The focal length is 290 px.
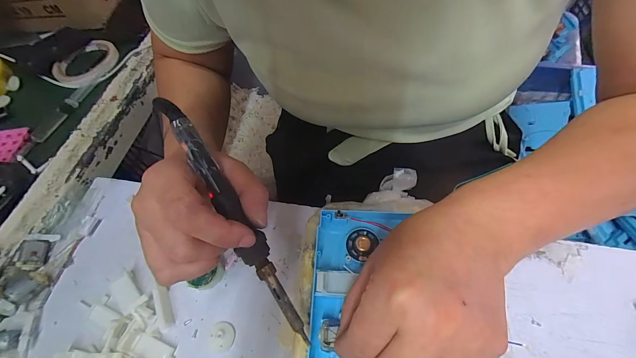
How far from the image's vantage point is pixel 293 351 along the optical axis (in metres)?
0.215

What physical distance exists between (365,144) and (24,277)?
0.378m

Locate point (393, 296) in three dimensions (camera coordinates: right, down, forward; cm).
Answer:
(3.8, 5.9, 14.5)

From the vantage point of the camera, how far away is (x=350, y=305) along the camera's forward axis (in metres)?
0.195

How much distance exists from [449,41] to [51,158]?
0.455 metres

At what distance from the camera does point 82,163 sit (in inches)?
13.68

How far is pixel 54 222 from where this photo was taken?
0.313 meters

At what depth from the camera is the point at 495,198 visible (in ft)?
0.616

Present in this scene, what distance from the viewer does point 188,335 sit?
257mm

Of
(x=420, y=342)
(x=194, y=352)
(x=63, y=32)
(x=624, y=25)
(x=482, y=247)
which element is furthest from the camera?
(x=63, y=32)

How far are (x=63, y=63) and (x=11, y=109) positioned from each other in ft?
0.337

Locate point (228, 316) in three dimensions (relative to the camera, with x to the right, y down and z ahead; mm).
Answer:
(-81, 125, 262)

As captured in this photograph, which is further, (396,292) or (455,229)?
(455,229)

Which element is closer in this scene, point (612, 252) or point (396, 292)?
point (396, 292)

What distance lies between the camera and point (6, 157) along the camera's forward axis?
1.190ft

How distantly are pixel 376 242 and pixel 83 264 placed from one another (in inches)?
11.73

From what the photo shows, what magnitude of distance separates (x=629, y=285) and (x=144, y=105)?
599mm

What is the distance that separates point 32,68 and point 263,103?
69.8cm

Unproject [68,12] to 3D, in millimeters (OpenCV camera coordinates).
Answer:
(-419, -280, 483)

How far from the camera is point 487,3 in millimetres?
189

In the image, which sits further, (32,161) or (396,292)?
(32,161)

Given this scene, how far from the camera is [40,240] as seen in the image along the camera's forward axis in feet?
0.962

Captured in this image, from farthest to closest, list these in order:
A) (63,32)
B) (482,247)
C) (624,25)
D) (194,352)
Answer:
(63,32)
(194,352)
(624,25)
(482,247)
